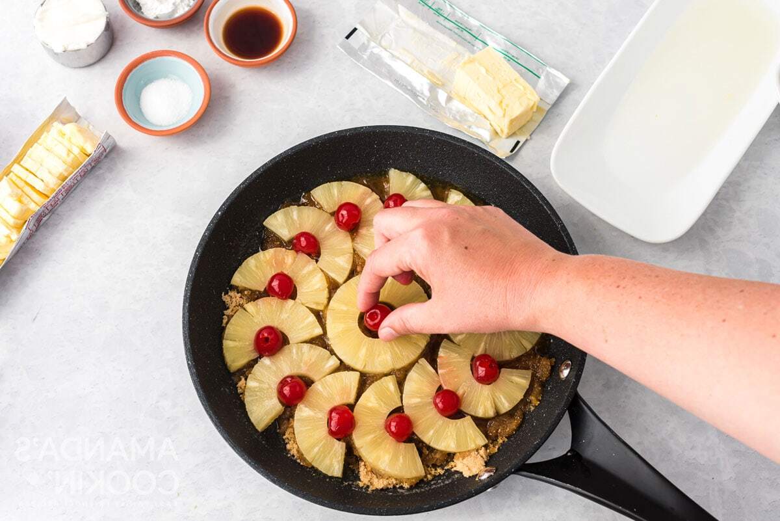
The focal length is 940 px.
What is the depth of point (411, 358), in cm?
72.1
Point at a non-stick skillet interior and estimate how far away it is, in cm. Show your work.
Location: (246, 242)
Endpoints: (317, 501), (389, 126)
Apparent size = sqrt((389 - 317)^2 + (501 - 126)^2) = 382 px
True size: about 29.6 cm
Distance from the camera = focal length * true size / apparent size = 940 * 29.6 / 382 = 72.8 cm
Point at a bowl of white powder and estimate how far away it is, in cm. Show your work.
Location: (162, 93)
Endpoints: (116, 101), (210, 83)
Apparent size = sqrt((210 - 116)^2 + (101 - 83)^2) = 96 px
True size: about 8.1 cm
Distance from the camera = focal length * true size / apparent size = 940 * 8.1 / 96 = 79.3 cm
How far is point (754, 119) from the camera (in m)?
0.76
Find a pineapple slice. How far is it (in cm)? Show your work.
Location: (318, 420)
Endpoints: (315, 467), (333, 373)
Apparent size = sqrt((333 - 315)^2 + (467 - 373)^2) = 96 px
True size: about 7.3 cm
Distance from the camera = focal length * true size / apparent size = 940 * 7.3 / 96 = 71.5 cm
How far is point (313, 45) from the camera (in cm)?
82.7
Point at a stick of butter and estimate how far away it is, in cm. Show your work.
Location: (494, 91)
Endpoints: (463, 60), (526, 122)
Apparent size = sqrt((526 - 463)^2 + (122 - 60)^2) = 88 px
True size: about 7.4 cm
Distance from the camera = focal length * true size / apparent size = 940 * 7.4 / 88 = 79.0 cm
